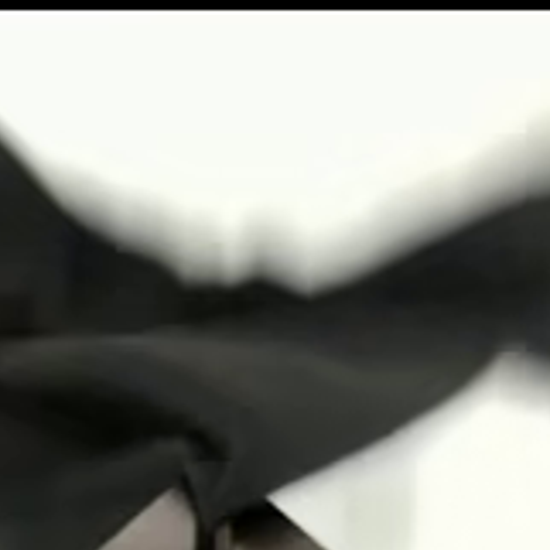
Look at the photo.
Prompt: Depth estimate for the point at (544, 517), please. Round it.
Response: 17 in

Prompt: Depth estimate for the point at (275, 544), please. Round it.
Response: 6 in

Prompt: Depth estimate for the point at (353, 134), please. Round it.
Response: 19 in

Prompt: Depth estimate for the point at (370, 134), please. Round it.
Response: 19 in

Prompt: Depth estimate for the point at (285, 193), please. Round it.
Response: 20 in

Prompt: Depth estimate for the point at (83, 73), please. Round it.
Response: 22 in

